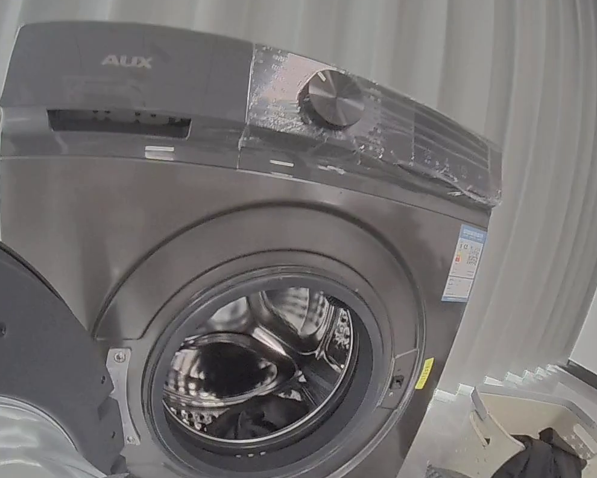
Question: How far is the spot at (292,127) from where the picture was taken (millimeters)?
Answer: 288 millimetres

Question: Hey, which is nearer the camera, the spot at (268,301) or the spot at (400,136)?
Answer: the spot at (400,136)

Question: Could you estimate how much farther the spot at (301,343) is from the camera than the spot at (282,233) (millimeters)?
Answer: 385 millimetres

